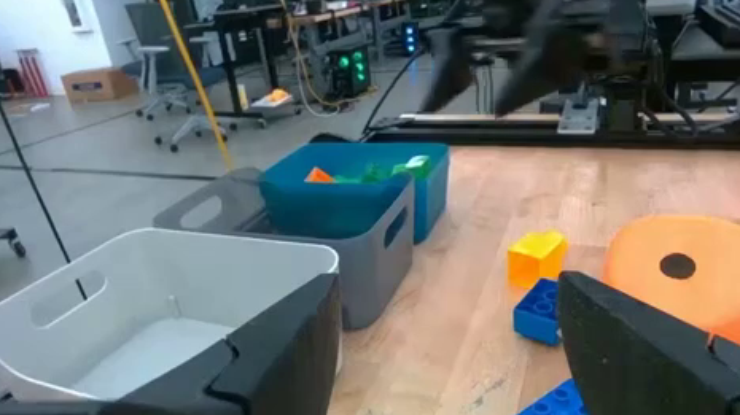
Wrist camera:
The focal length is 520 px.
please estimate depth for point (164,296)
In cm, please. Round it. 43 cm
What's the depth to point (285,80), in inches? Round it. 199 in
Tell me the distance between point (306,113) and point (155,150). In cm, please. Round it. 129 cm
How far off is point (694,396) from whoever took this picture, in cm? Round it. 6 cm
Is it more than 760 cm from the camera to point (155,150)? No
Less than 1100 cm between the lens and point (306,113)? Yes
